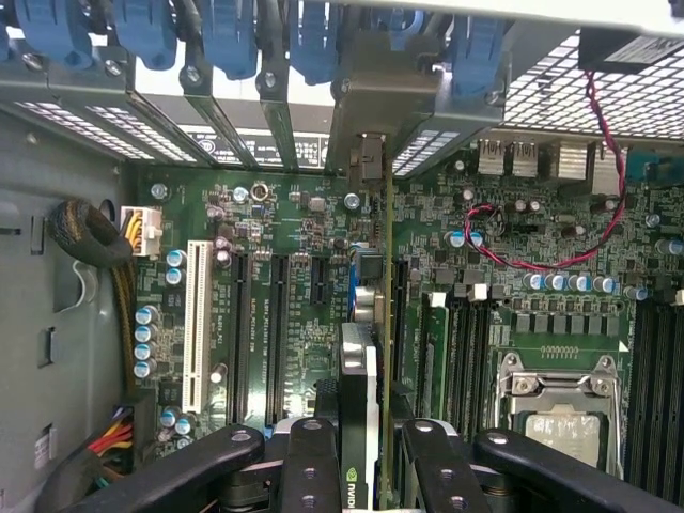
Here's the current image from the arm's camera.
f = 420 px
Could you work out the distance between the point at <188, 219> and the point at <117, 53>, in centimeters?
about 11.6 cm

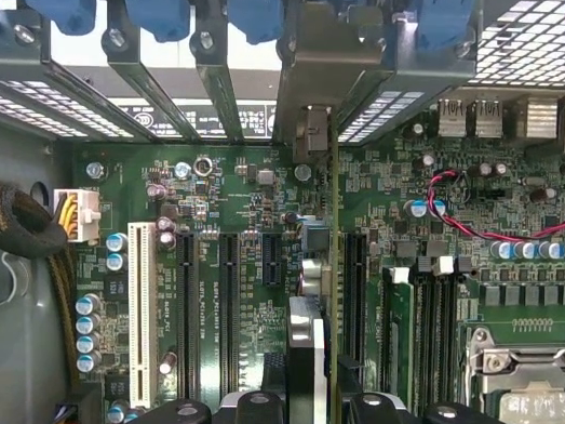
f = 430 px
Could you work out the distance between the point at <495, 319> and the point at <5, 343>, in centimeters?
about 22.3 cm

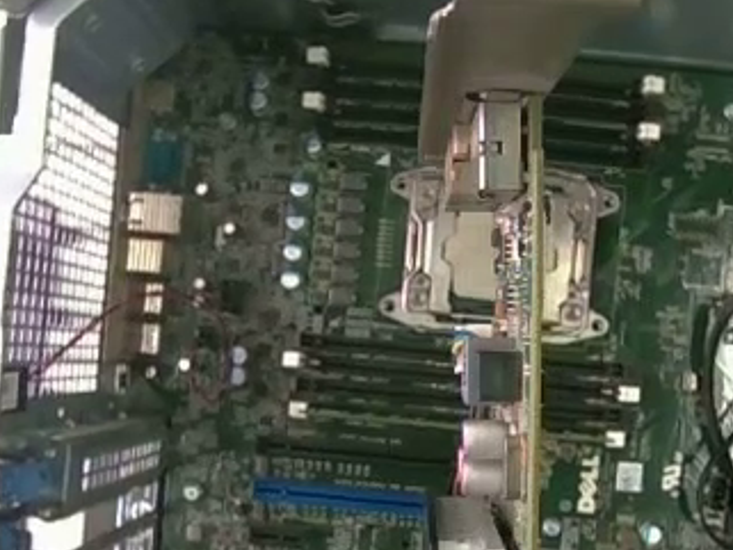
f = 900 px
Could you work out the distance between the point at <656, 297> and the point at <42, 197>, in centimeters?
about 25.6 cm

